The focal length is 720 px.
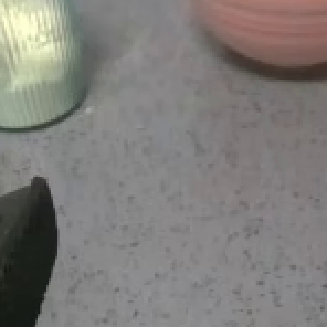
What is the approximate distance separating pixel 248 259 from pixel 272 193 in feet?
0.165

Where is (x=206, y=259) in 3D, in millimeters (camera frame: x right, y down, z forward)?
(22, 48, 354)

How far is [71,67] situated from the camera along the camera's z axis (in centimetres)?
44.0

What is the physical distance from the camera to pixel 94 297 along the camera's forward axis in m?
0.342

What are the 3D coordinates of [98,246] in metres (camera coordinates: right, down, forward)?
(-0.032, 0.043, 0.368)

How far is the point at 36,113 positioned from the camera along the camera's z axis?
44.0 centimetres

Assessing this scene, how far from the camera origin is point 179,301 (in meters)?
0.335

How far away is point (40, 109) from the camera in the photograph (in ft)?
1.439

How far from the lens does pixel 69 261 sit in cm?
36.1

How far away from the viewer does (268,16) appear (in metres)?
0.414

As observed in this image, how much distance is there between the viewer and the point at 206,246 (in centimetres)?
36.0

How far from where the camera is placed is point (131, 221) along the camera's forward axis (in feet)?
1.245

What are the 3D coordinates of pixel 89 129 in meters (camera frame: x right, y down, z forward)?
(-0.042, -0.019, 0.444)

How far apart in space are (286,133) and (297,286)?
118 mm

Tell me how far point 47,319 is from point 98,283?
0.030m

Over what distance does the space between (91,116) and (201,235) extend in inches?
4.90
